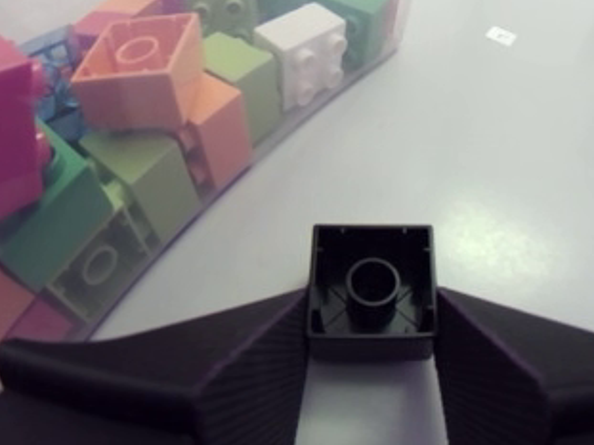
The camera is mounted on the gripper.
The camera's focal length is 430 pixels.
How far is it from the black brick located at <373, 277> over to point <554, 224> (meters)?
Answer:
About 0.075 m apart.
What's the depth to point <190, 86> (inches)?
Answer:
Roughly 4.3 in.
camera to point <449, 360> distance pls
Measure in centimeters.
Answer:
8.6 cm or so.
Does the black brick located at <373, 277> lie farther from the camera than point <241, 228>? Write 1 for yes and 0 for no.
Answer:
0
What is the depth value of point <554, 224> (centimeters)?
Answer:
Point <554, 224> sits about 13.3 cm away.
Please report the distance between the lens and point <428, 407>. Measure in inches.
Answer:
The depth is 4.1 in.
